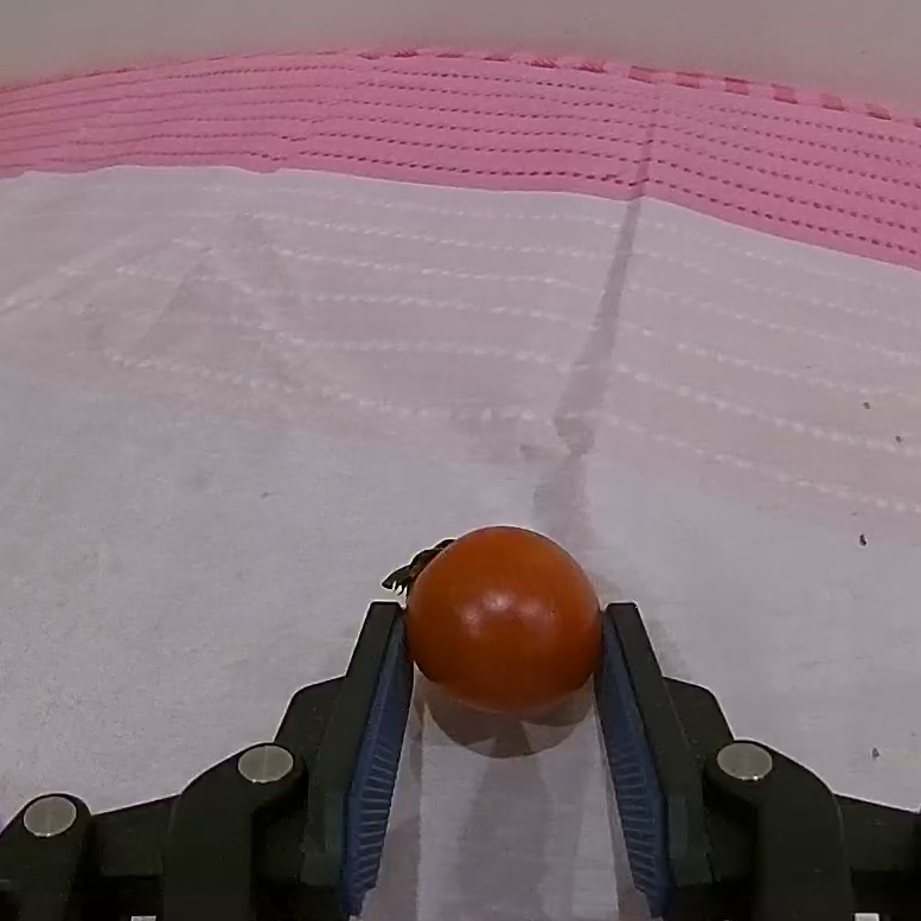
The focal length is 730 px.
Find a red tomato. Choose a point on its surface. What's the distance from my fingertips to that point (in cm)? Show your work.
Where the fingertips would meet: at (506, 636), depth: about 12.9 cm
Red tomato: at (501, 613), depth: about 10.7 cm
Ahead = object depth - fingertip depth = 10.7 - 12.9 = -2.2 cm
Right of the fingertips: about -0.1 cm
Down from the fingertips: about -1.0 cm
Total distance = sqrt(ahead^2 + right^2 + down^2) = sqrt((-2.2)^2 + (-0.1)^2 + (-1.0)^2) = 2.4 cm
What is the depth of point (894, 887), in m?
0.063
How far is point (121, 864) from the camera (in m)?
0.064
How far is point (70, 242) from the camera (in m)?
0.246
